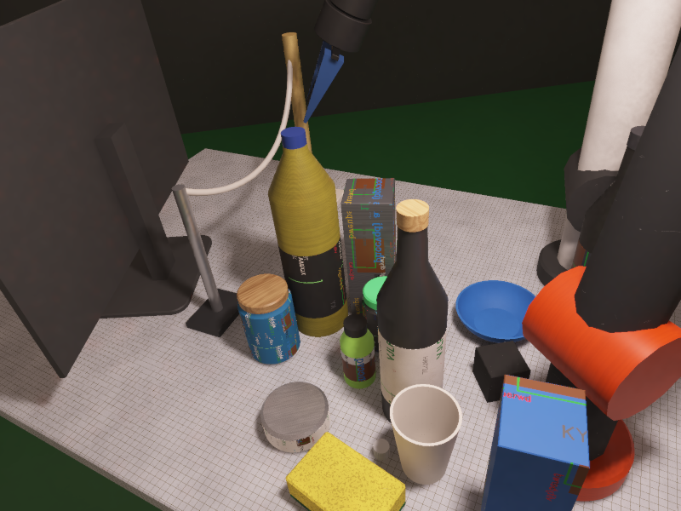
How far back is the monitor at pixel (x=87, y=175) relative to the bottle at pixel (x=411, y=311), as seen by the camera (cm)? ~20.0 centimeters.
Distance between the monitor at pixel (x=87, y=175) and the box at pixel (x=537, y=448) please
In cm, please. ~65.1 centimeters.
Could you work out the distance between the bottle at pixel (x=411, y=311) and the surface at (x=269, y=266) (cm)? ~45.3 centimeters.
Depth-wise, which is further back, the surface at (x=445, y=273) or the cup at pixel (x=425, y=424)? The surface at (x=445, y=273).
